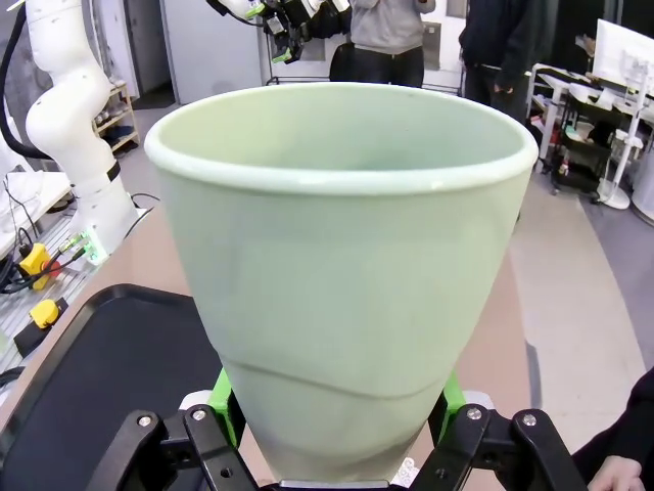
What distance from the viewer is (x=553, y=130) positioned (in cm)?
222.0

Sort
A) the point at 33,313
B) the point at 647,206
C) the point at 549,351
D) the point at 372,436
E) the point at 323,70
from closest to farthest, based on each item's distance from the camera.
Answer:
the point at 372,436 → the point at 33,313 → the point at 549,351 → the point at 647,206 → the point at 323,70

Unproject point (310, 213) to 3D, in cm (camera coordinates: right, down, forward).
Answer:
(-0.2, -0.6, 4.8)

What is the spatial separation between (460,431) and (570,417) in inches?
56.23

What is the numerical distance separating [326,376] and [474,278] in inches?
1.33

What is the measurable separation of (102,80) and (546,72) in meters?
2.924

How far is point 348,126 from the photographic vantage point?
10.8 centimetres

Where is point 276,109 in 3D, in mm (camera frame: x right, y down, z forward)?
(-15, -43, 102)

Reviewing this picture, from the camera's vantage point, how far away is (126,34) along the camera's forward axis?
3639 millimetres

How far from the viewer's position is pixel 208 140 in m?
0.089

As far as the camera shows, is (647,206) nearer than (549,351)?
No

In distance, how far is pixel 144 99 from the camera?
421.8 cm

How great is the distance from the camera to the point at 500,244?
6.1cm

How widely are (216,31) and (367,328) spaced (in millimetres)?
4318

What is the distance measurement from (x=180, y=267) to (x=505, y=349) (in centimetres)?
43.2

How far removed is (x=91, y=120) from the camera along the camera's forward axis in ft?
1.857

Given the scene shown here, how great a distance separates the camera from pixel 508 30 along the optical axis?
129.0 cm

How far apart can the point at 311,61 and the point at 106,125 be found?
220.0 centimetres

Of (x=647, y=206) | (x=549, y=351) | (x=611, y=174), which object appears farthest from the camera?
(x=611, y=174)

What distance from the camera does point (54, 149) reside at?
51.5 cm

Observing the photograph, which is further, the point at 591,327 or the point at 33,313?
the point at 591,327

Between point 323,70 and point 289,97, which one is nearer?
point 289,97

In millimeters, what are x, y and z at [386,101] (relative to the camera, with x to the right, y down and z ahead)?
(17, -46, 102)
